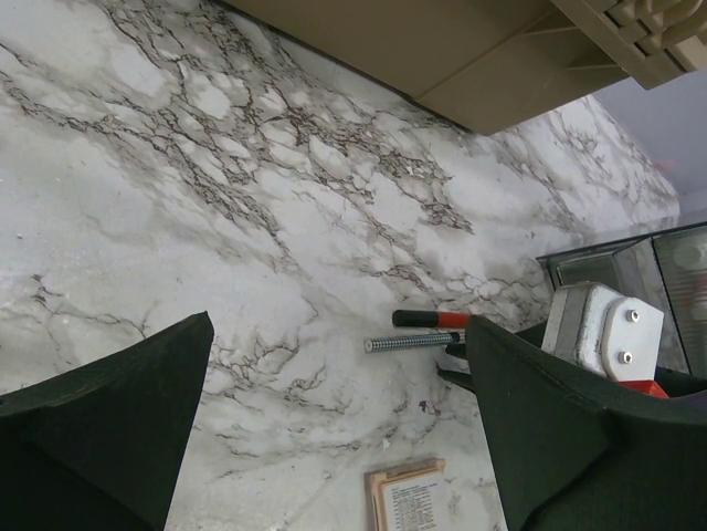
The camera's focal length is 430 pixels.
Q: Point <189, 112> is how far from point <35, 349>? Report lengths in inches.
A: My estimate is 6.2in.
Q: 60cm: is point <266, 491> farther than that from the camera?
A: nope
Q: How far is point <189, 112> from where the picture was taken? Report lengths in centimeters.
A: The camera is 26.7cm from point <189, 112>.
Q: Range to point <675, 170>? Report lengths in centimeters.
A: Depth: 78.6cm.
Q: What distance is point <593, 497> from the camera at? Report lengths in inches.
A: Roughly 2.8in.
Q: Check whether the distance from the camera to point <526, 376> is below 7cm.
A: nope
